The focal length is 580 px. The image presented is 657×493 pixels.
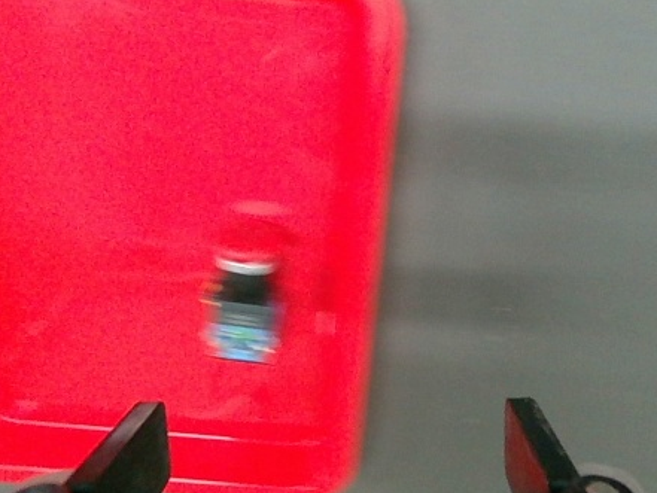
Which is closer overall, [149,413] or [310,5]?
[149,413]

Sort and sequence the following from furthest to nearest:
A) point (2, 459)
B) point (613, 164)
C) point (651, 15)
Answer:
1. point (2, 459)
2. point (613, 164)
3. point (651, 15)

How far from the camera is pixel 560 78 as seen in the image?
292 mm

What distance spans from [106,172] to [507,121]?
0.736 feet

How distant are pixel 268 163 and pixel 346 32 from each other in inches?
3.27

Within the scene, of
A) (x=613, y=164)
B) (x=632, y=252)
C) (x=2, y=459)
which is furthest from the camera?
(x=2, y=459)

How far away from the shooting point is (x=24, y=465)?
391 millimetres

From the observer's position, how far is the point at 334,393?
368mm

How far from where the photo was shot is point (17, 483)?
15.42 inches

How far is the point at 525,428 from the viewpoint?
130mm

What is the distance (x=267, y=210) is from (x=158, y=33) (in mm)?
110

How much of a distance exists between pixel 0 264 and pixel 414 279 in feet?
0.81

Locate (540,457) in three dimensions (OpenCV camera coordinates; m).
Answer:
(0.044, 0.044, 0.118)

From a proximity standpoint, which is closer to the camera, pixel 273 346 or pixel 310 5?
pixel 310 5

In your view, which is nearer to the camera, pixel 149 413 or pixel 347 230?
pixel 149 413

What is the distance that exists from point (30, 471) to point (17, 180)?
7.40 inches

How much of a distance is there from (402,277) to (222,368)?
0.13 metres

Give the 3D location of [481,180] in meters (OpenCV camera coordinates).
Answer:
(0.087, -0.037, 0.318)

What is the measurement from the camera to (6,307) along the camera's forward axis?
0.37 metres

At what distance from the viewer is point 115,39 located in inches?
11.91

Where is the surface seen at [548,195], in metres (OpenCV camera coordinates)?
(0.126, -0.029, 0.319)

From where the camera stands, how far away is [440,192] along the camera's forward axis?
0.32 metres

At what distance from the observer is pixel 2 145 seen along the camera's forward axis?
330mm
